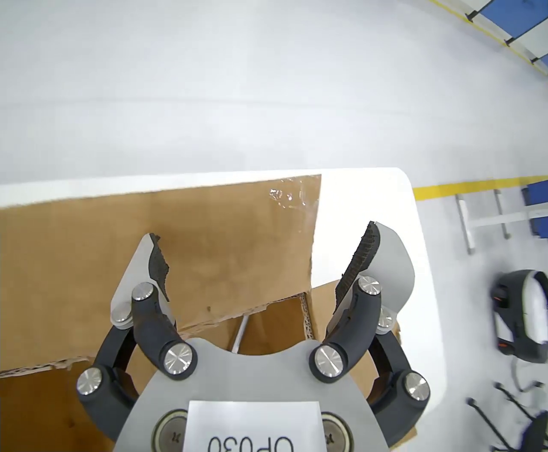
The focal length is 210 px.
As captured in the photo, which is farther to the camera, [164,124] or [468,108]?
[468,108]

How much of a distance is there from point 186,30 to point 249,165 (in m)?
0.881

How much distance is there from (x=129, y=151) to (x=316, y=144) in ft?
3.239

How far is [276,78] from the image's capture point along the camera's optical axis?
1.246 meters

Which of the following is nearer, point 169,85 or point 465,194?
point 169,85

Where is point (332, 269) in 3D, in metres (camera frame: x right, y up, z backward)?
(0.137, -0.105, -0.400)

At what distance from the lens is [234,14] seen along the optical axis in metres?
1.252

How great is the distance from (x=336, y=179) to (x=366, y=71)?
1629 millimetres

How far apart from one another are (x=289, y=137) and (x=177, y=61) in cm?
72.5

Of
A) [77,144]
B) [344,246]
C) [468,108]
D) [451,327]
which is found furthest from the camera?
[468,108]

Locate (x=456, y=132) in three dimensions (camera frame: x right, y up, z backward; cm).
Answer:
(179.0, 76.8, -172.0)

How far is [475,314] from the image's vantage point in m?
1.351

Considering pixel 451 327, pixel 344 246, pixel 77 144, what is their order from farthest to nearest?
pixel 451 327 → pixel 77 144 → pixel 344 246

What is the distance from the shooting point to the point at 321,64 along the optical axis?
1382 millimetres

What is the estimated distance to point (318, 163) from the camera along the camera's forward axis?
120.8 cm

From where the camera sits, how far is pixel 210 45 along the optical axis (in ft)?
3.801

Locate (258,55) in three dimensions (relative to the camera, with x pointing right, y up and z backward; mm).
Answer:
(-19, 1007, -1243)

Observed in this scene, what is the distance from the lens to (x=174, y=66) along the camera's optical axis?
107.1 cm

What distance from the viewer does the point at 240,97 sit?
3.775 ft

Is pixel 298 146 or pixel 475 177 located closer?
pixel 298 146

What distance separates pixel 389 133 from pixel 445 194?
65.8 centimetres

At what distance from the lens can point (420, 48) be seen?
1.829m

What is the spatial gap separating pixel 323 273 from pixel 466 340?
177.8cm
